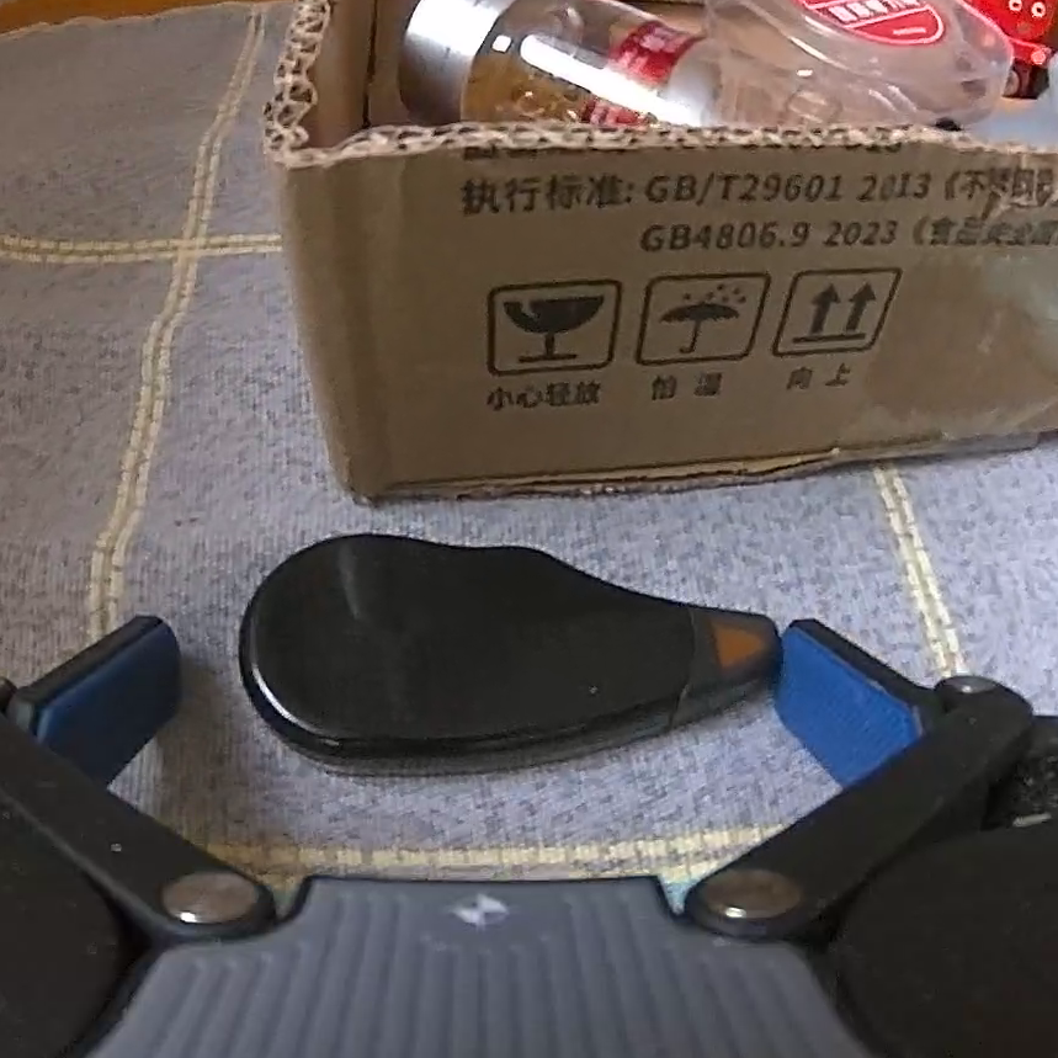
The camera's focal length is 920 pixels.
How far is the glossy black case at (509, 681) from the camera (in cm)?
14.9
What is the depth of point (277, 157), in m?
0.116
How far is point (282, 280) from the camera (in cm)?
21.6
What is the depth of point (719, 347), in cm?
14.8
